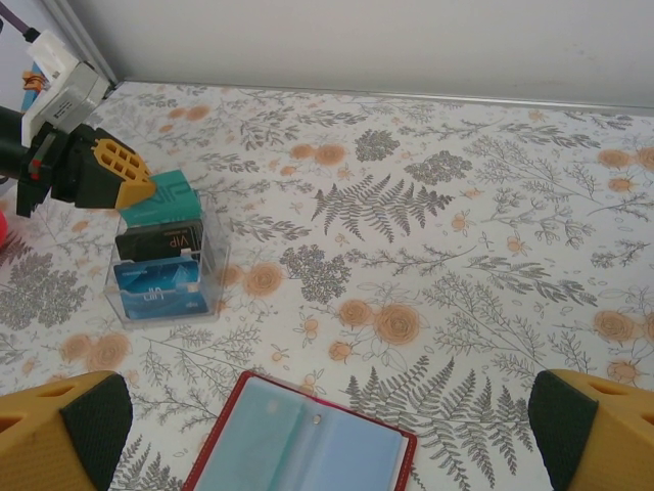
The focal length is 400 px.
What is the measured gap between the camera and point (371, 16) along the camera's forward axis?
21.78 inches

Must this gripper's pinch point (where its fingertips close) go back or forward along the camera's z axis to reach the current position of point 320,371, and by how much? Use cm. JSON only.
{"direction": "forward", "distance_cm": 25.9}

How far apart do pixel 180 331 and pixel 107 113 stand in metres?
0.503

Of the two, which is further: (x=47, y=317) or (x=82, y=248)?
(x=82, y=248)

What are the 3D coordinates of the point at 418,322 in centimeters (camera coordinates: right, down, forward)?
(8.1, 7.0, 36.1)

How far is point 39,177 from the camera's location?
32.3 centimetres

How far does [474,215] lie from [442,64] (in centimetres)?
27.0

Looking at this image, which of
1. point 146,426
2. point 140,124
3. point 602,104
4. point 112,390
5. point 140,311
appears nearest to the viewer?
point 112,390

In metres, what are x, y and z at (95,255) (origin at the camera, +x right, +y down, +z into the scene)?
(-0.288, 0.013, 0.495)

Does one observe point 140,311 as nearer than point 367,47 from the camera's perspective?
Yes

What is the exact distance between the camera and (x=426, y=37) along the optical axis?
54.7cm

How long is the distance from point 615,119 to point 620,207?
0.138 metres

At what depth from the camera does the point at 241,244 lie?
45.8 cm

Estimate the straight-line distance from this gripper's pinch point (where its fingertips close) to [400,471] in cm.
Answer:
24.0

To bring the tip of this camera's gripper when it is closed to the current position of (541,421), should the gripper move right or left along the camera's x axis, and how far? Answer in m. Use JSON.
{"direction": "right", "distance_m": 0.048}

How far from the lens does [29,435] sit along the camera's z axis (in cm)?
6.5

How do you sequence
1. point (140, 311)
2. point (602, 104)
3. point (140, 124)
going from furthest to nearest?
point (140, 124) → point (602, 104) → point (140, 311)

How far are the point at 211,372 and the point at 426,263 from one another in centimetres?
23.0

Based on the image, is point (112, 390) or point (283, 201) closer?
point (112, 390)

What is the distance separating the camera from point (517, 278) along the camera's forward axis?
1.208 feet

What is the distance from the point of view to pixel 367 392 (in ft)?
1.094

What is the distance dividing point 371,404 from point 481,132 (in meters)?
0.350

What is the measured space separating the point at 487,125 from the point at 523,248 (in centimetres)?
18.9

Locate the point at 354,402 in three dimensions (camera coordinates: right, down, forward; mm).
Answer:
(21, 130, 331)

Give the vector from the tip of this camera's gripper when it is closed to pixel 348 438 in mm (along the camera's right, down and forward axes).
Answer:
(16, 115, 216)

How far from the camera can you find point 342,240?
1.424 ft

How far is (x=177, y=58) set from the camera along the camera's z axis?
0.752 metres
